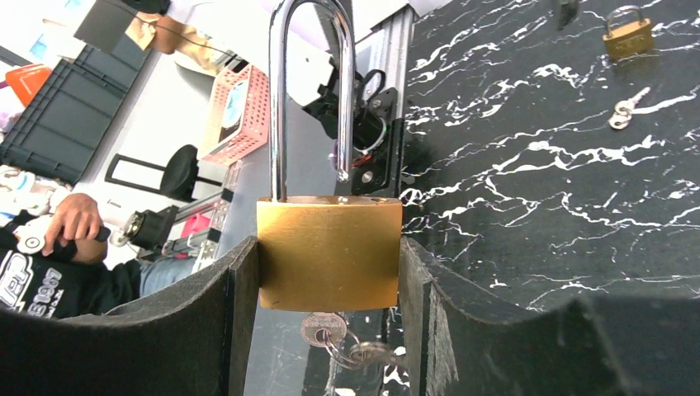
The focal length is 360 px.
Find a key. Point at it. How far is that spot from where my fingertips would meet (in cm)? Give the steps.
Where the fingertips would meet: pixel (331, 244), depth ≈ 14.9 cm
Key: pixel (324, 326), depth ≈ 15.8 cm
Forward = object depth − fingertip depth = 15.8 − 14.9 = 0.9 cm
Right of the fingertips ≈ -0.4 cm
Down from the fingertips ≈ 3.8 cm
Total distance = √(forward² + right² + down²) = √(0.9² + (-0.4)² + 3.8²) = 3.9 cm
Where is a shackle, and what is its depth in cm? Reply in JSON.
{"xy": [346, 127], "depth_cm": 14.8}
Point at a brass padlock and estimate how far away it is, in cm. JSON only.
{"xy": [628, 39], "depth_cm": 35.1}
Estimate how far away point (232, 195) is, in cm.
89.6
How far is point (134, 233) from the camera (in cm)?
98.9
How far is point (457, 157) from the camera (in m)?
0.46
